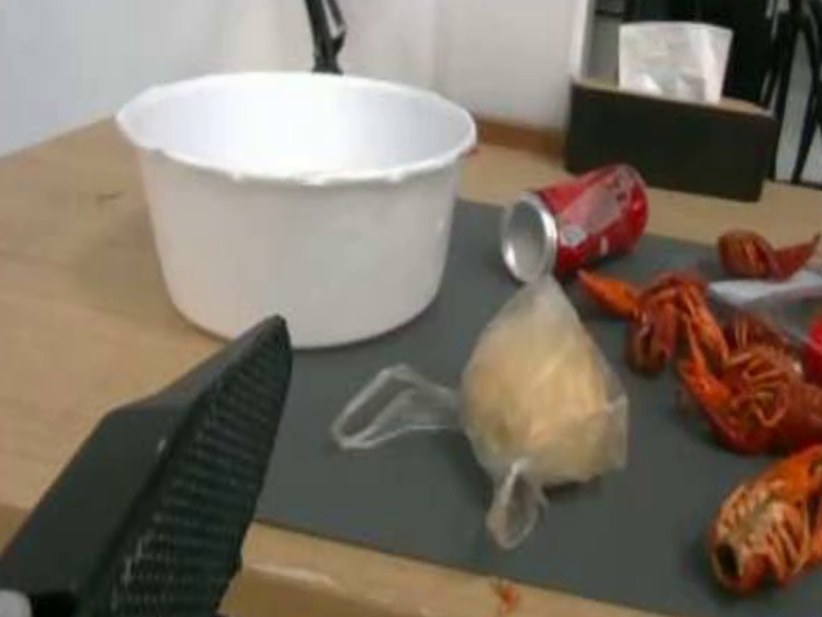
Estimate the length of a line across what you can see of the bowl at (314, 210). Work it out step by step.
Actual size ~ 18.9 cm
Edges: (142, 186), (450, 230)
Apparent size = sqrt((450 - 142)**2 + (230 - 186)**2) = 311 px
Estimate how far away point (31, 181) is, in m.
0.600
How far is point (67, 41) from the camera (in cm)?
97.0
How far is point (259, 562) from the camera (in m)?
0.298
